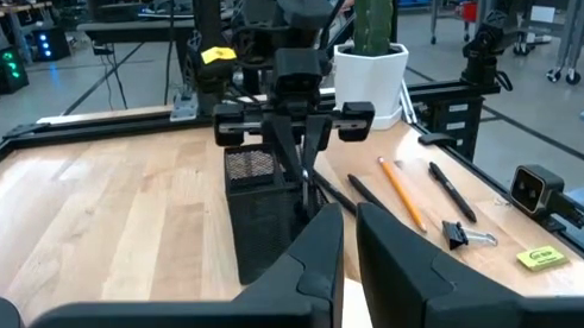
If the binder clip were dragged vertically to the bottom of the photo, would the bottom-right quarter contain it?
yes
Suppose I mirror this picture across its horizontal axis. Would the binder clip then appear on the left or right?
right
